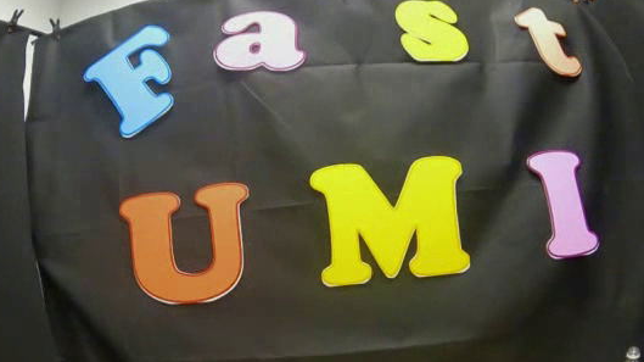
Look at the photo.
[INFO] farther item, the spot at x=144, y=62 vs the spot at x=16, y=349: spot at x=144, y=62
[INFO] real distance the spot at x=329, y=327 to the spot at x=420, y=224 (millimetres): 330
[INFO] the spot at x=329, y=327 depth value (millimetres): 794
[INFO] the spot at x=259, y=3 camera distance (millimetres): 980
[INFO] the spot at x=406, y=42 depth estimate (millimetres): 965
